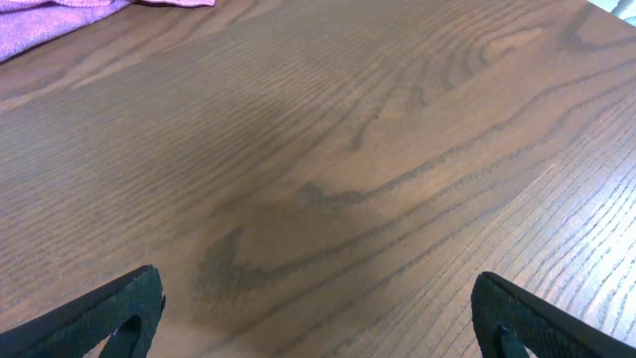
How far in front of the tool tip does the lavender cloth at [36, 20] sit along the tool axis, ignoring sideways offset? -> 8.9 inches.
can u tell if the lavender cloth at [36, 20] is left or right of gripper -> Left.
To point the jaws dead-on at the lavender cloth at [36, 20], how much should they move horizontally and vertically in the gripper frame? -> Left by 9.3 inches / up by 3.1 inches.
